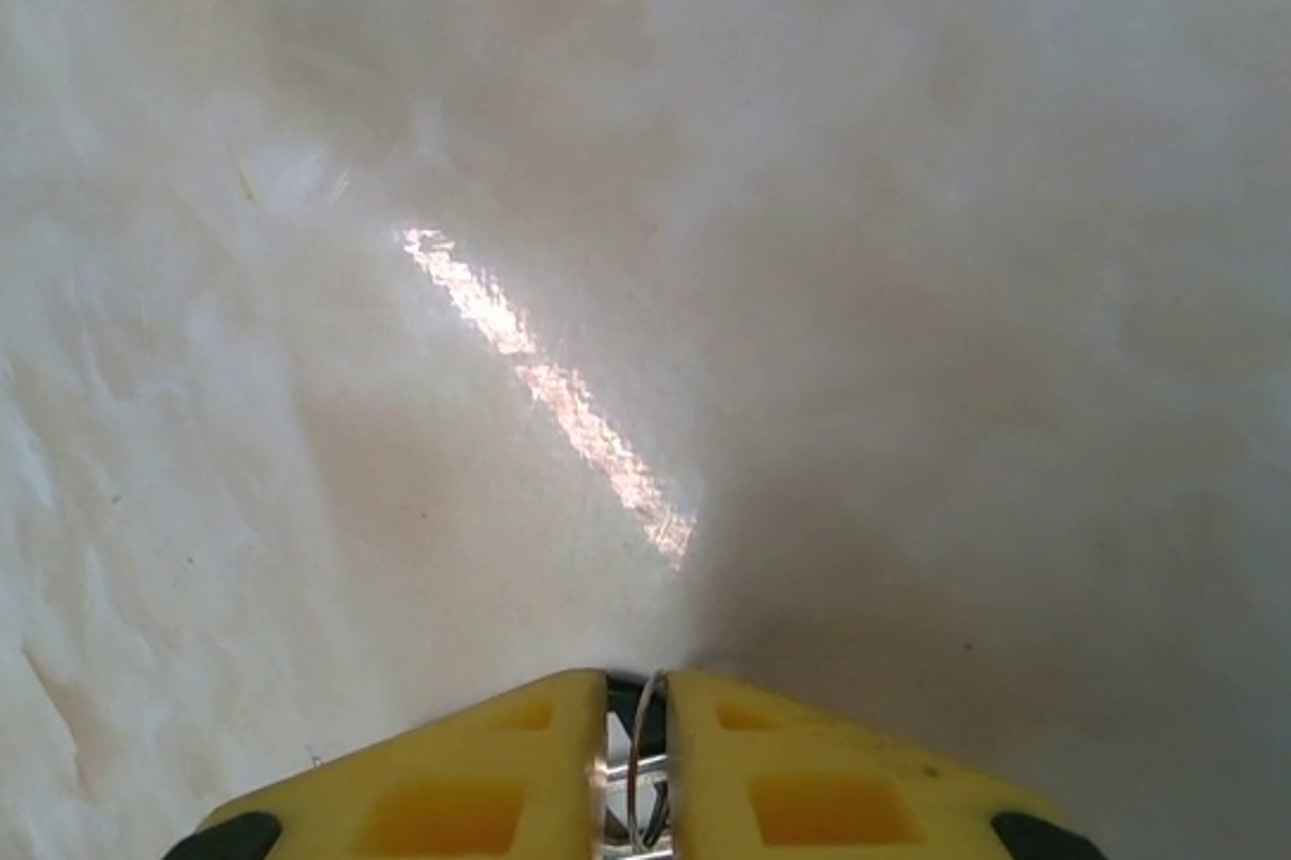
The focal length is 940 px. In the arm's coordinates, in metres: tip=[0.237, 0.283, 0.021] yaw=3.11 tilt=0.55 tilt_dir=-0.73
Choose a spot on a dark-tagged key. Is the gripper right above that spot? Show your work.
Dark-tagged key: pixel (633, 823)
Where the gripper would land: (683, 669)
Error right in the picture ≈ -0.004 m
Error up in the picture ≈ -0.017 m
Picture right, in the arm's axes = (cos(yaw), sin(yaw)) = (cos(3.11), sin(3.11)) = (-1.000, 0.032)
Picture up, in the arm's axes = (-sin(yaw), cos(yaw)) = (-0.032, -1.000)
Move = error right × picture right + error up × picture up = -0.004 × (-1.000, 0.032) + (-0.017) × (-0.032, -1.000) = (0.005, 0.017) m
Target = tip + move = (0.237, 0.283) + (0.005, 0.017) = (0.242, 0.300) m
Distance to move = √(0.005² + 0.017²) = 0.018 m
Lined up (within 0.02 m)? 0.018 < 0.02, so yes
